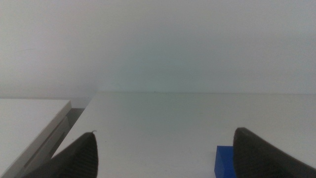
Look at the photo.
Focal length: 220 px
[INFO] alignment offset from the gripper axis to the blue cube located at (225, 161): Right 3.7 inches; down 5.7 inches.
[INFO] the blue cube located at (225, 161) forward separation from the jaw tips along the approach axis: 6.6 inches.
